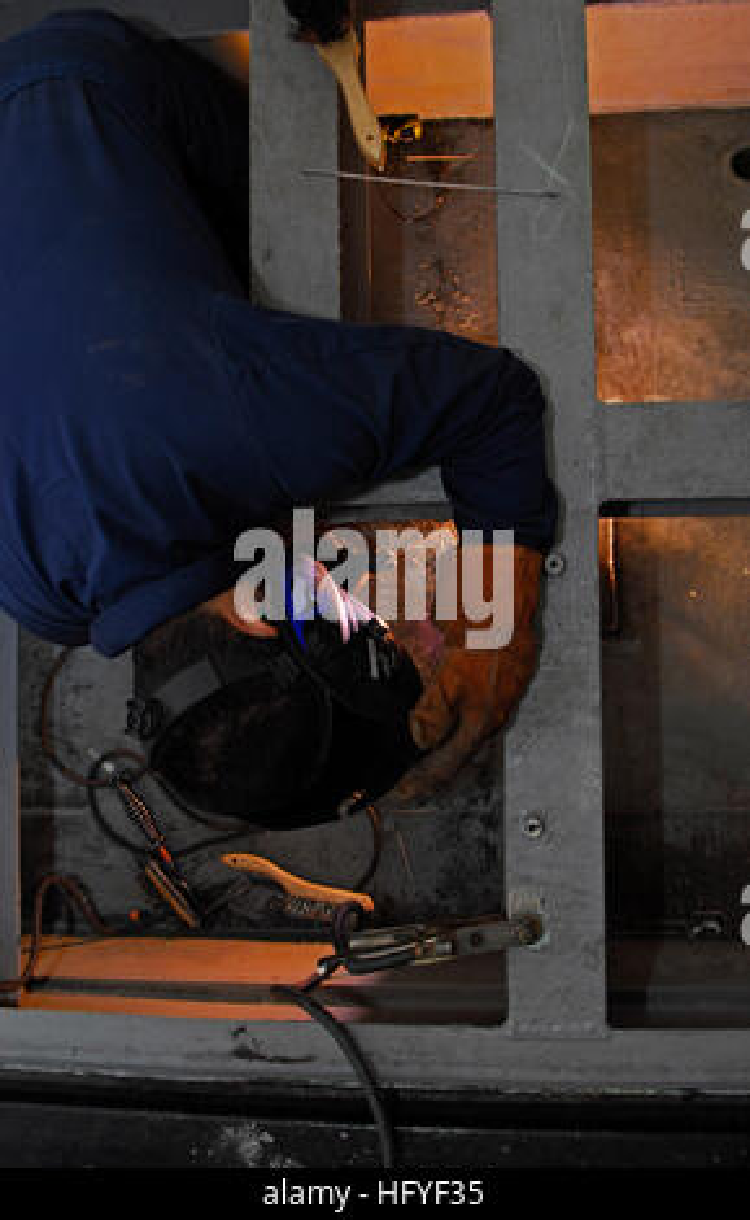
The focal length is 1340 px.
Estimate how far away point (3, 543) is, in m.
1.402
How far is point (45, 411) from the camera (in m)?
1.351
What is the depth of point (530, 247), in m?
1.549
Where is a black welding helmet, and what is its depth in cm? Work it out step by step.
Location: (289, 720)
Opposite edges: (144, 746), (419, 694)
Size in pixels = sqrt((419 - 144)^2 + (746 - 694)^2) = 280 px
Physical size: about 29.3 cm
Depth = focal length * physical size / size in pixels = 1340 * 29.3 / 280 = 140.2 cm
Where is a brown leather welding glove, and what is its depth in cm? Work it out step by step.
Location: (473, 683)
Opposite edges: (411, 800), (538, 554)
Size in pixels = sqrt((538 - 411)^2 + (800 - 554)^2) = 277 px
Physical size: about 31.7 cm
Depth = focal length * physical size / size in pixels = 1340 * 31.7 / 277 = 153.4 cm
